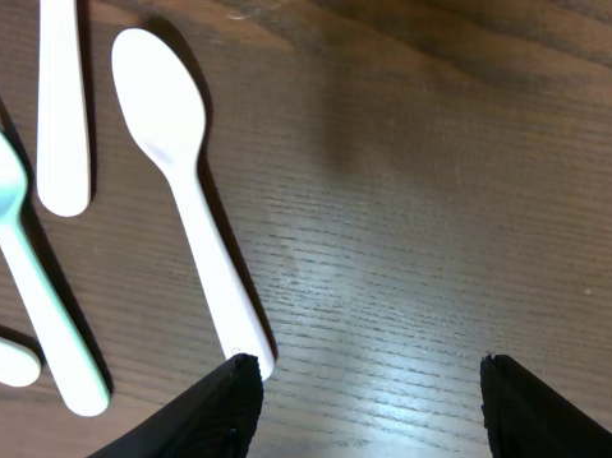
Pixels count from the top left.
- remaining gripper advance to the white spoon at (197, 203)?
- Approximately 9.5 cm.
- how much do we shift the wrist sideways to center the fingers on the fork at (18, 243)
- Left 15.4 cm.
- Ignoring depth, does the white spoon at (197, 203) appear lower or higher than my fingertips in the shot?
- Higher.
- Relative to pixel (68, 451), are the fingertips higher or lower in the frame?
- Higher.
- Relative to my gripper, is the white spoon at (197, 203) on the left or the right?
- Left.
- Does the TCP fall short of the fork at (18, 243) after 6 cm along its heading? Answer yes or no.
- Yes.
